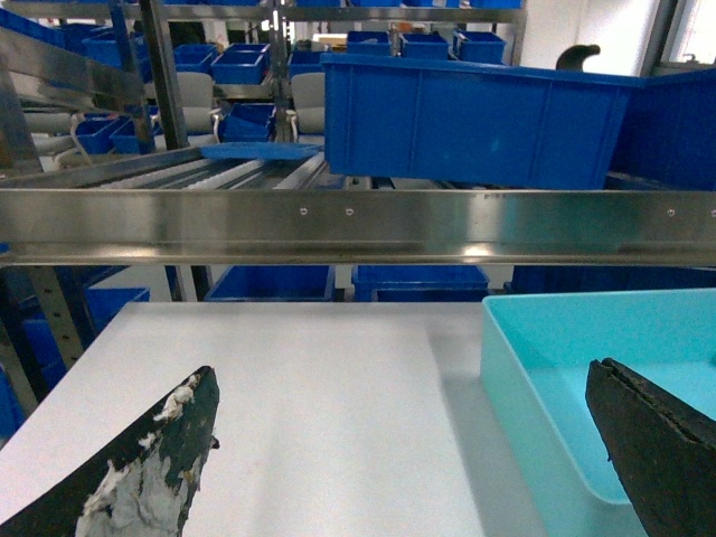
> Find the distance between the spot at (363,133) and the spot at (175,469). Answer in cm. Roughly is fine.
around 66 centimetres
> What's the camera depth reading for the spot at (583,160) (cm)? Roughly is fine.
around 70 centimetres
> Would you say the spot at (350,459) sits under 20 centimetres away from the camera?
no
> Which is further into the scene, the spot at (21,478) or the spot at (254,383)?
the spot at (254,383)
